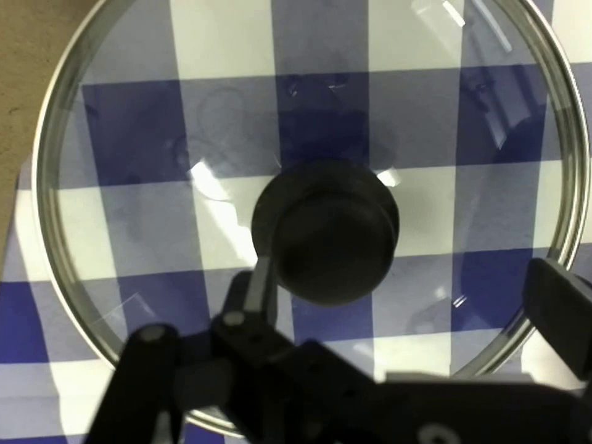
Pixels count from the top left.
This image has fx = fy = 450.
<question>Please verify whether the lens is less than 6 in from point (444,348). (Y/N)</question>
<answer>N</answer>
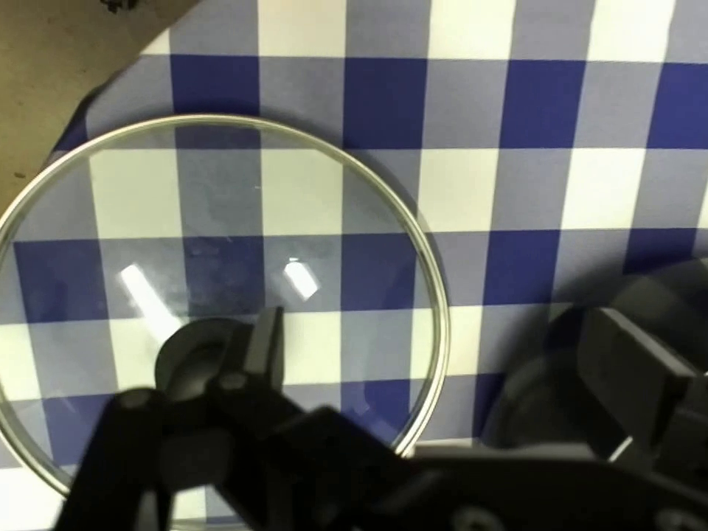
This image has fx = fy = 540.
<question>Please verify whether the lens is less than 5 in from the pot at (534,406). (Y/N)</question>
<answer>N</answer>
